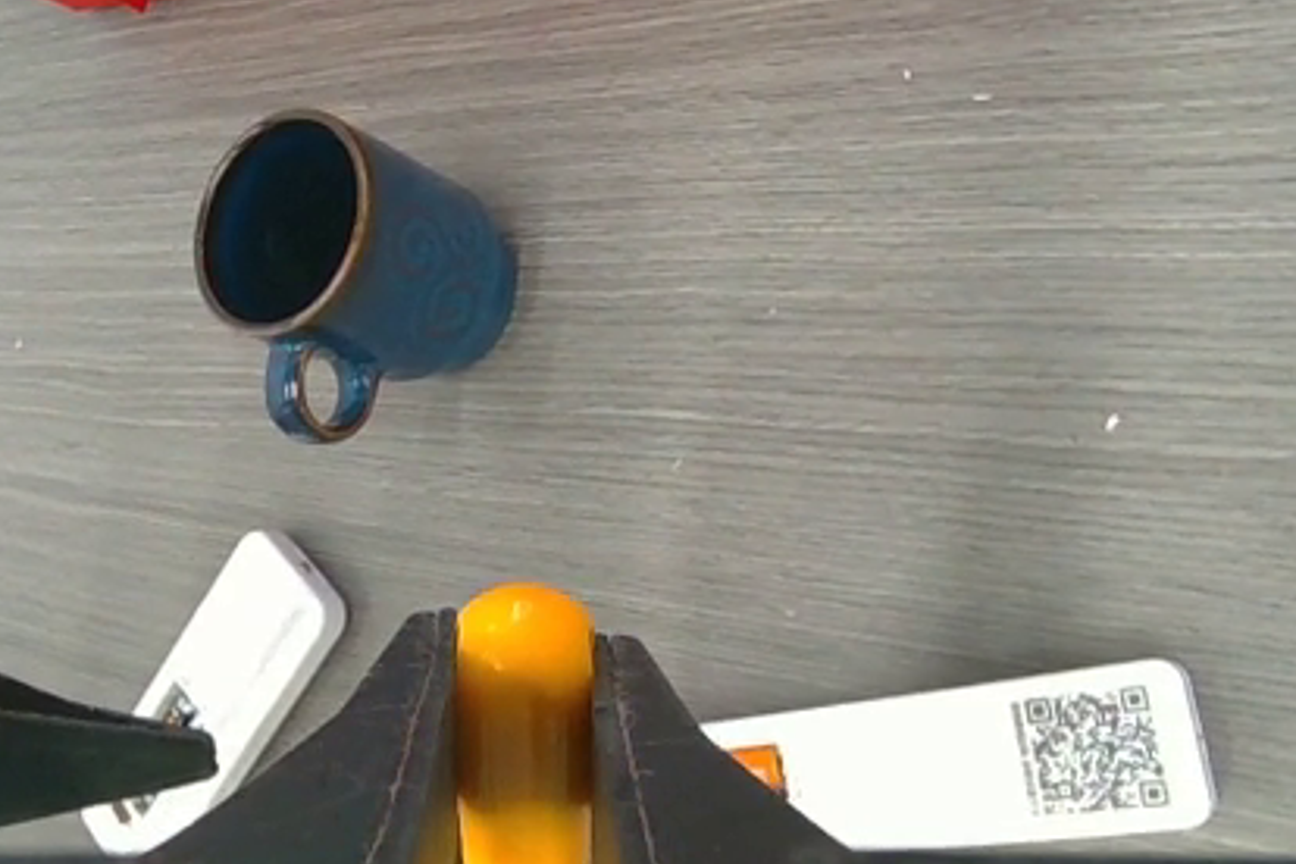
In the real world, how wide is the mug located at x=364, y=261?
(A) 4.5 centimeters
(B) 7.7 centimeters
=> (B)
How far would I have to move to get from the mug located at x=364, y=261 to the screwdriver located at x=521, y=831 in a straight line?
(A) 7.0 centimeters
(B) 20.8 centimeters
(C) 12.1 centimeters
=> (B)
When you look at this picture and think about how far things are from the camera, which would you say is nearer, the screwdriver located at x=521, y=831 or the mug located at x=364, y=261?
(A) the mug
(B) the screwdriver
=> (B)
